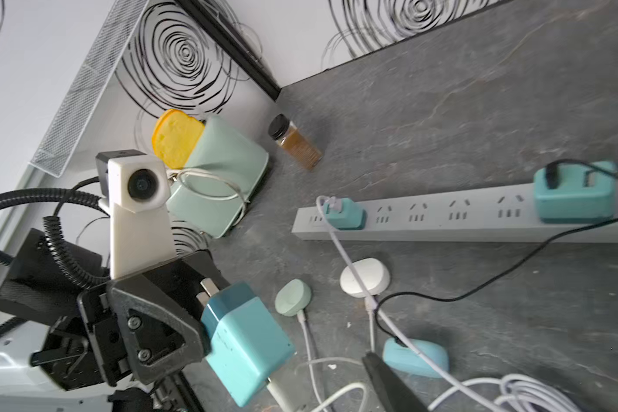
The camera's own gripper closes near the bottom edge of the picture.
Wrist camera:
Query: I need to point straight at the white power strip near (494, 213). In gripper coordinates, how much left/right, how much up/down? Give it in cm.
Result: right by 22.7; down by 2.3
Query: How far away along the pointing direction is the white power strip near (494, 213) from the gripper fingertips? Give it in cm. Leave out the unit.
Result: 22.0
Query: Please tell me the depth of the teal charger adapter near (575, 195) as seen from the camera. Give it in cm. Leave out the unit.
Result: 22.6
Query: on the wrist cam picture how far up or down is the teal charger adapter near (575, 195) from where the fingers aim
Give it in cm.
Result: up by 1.6
